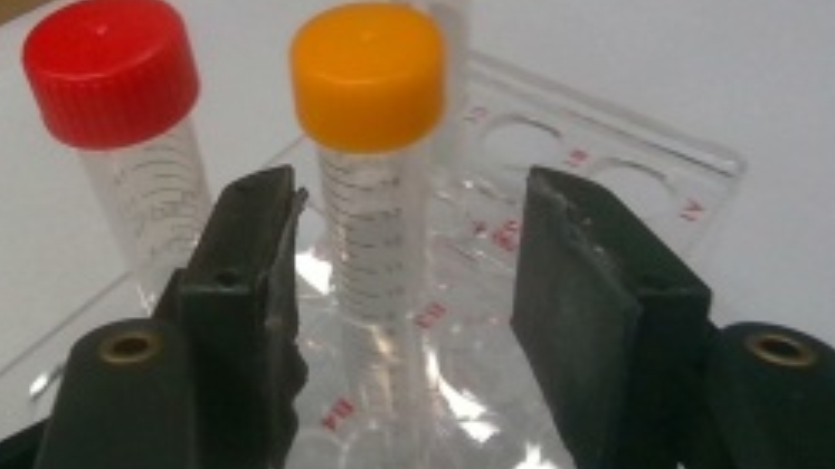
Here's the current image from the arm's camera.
1. Suppose a robot labels objects in order along a horizontal pass, and the red cap at (108, 65) gets a later label than the orange cap at (367, 51). Did it start at the left or right?
(A) left
(B) right
(B) right
2. In Hebrew reading order, which of the red cap at (108, 65) or the orange cap at (367, 51) would be read last?
(A) the red cap
(B) the orange cap
(A) the red cap
